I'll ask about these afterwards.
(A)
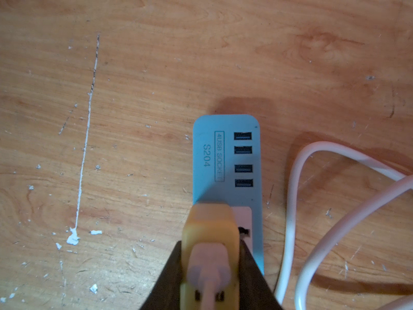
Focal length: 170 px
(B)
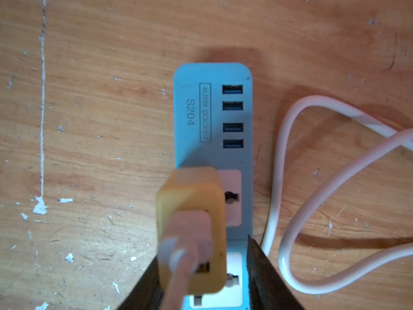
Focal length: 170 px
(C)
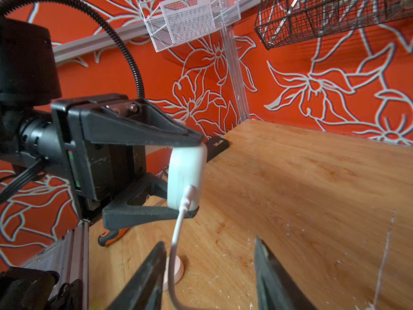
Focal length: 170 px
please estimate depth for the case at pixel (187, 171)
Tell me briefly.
About 12.9 cm from the camera.
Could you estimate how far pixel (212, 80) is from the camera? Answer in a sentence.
The depth is 70.9 cm.
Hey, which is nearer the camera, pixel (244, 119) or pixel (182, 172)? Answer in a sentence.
The closer one is pixel (182, 172).
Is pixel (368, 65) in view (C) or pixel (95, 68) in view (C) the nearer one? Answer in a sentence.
It's pixel (368, 65) in view (C).
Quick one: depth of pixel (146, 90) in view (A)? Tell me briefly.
About 15.9 cm from the camera.
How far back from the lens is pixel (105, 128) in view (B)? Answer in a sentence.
The depth is 13.8 cm.
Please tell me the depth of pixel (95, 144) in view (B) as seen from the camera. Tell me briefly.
Looks like 13.9 cm.
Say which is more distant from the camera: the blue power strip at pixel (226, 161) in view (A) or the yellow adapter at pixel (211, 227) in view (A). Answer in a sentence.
The more distant is the blue power strip.
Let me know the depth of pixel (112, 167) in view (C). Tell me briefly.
Roughly 15.5 cm from the viewpoint.
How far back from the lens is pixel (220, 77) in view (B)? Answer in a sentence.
The camera is 10.4 cm from pixel (220, 77) in view (B).
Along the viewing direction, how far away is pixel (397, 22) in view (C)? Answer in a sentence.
I'd estimate 33.9 cm.
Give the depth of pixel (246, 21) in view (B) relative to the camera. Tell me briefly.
13.2 cm, roughly.
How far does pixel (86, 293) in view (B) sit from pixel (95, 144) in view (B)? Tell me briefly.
Around 11.4 cm.
